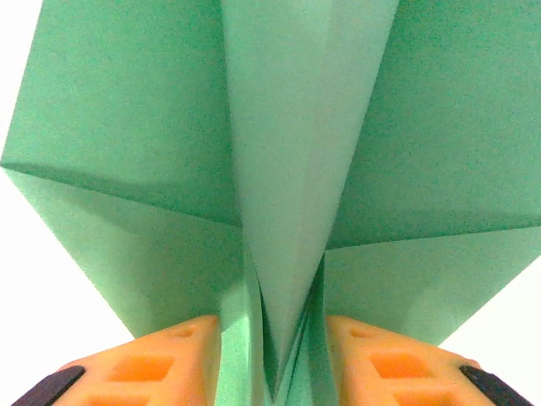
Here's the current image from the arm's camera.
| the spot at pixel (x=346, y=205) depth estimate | 0.08 m |
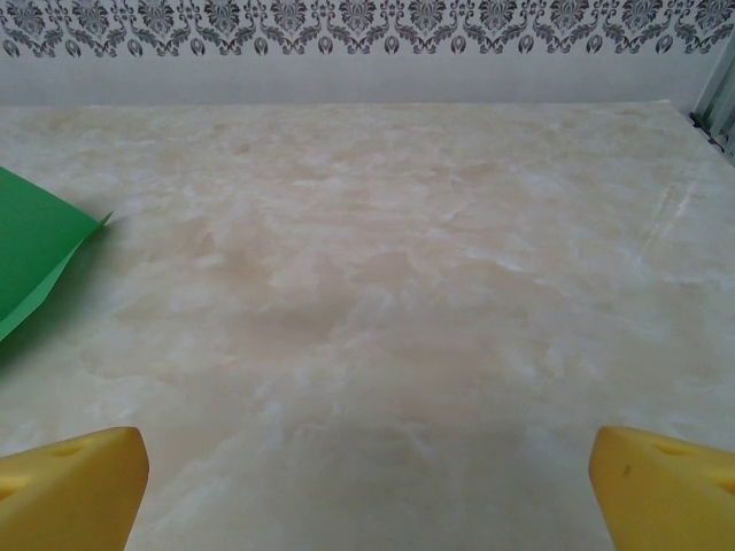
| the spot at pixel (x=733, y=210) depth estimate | 0.29 m |
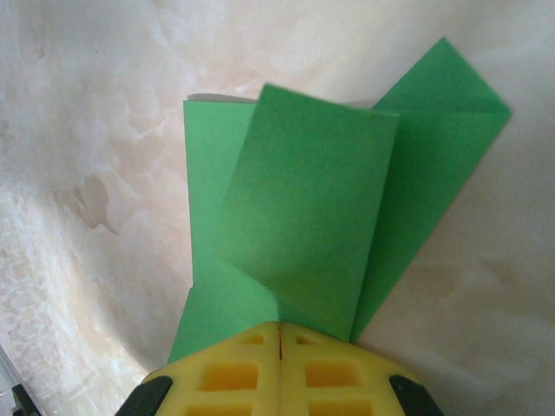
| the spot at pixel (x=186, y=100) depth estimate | 0.10 m |
